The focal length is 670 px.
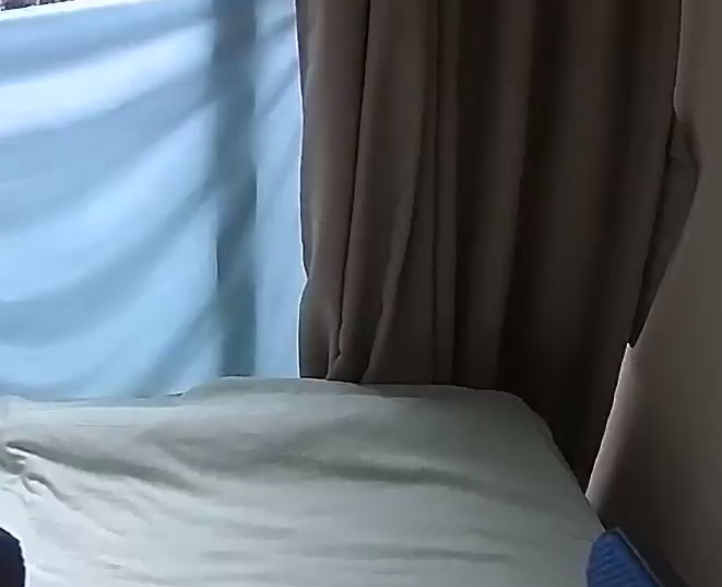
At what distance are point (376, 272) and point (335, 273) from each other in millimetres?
58

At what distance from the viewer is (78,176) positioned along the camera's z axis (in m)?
1.075

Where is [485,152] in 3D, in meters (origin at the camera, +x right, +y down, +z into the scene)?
(0.184, -0.207, 0.960)

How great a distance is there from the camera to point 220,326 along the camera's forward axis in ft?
4.042

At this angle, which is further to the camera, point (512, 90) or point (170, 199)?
point (170, 199)

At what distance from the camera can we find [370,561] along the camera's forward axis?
741 mm

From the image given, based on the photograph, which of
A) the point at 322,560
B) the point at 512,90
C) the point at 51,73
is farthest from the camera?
the point at 51,73

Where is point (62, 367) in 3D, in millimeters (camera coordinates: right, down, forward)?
(-580, 140, 1215)

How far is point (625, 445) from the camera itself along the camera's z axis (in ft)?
3.433

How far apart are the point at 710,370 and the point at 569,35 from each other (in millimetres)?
510

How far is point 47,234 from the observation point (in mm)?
1108

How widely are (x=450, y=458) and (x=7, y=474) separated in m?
0.620

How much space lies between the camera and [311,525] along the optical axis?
0.790 metres

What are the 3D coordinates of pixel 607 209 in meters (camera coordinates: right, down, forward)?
(0.389, -0.135, 1.004)

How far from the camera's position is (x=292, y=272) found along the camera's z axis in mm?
1207

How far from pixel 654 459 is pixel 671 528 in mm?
114

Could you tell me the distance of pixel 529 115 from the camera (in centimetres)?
96.1

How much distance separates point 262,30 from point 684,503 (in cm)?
97.1

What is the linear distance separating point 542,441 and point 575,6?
0.630m

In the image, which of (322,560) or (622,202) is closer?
(322,560)

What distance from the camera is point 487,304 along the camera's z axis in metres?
1.068

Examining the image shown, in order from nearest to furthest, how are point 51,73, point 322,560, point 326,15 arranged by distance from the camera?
point 322,560 → point 326,15 → point 51,73
